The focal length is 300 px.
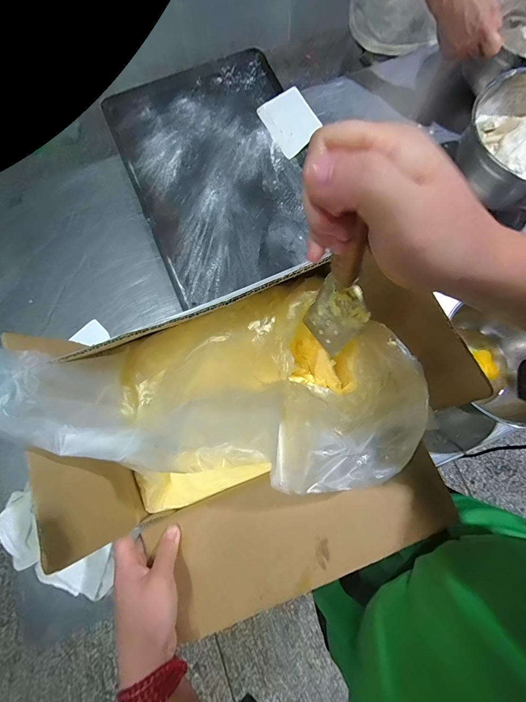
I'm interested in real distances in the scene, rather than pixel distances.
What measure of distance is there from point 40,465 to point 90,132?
187.9 cm

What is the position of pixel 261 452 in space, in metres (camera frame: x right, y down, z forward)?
(-0.001, 0.085, 0.251)

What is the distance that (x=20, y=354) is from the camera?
0.314 meters

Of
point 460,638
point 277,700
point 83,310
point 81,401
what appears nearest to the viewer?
point 460,638

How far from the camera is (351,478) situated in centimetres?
29.8

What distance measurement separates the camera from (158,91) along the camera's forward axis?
2.273 feet

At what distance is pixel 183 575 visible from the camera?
34.9 cm

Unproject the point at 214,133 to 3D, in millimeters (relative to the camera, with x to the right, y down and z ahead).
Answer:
(-107, -483, 662)

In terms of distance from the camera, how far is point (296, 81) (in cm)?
163.0

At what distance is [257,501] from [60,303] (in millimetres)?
545

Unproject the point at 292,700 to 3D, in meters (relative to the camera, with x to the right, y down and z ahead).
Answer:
(0.103, 1.226, 1.044)

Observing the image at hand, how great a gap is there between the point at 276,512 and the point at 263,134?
29.26 inches

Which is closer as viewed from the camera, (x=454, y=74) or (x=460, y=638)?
(x=460, y=638)

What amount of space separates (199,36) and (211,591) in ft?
6.876

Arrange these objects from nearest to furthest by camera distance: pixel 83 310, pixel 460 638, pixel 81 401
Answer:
pixel 460 638 < pixel 81 401 < pixel 83 310

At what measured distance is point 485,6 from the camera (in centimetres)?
51.3

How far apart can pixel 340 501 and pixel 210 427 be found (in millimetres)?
207

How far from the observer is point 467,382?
29.8cm

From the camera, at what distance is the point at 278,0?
1392mm

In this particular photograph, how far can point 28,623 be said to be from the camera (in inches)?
42.15

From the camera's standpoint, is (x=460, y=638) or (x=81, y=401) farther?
(x=81, y=401)

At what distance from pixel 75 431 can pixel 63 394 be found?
47mm
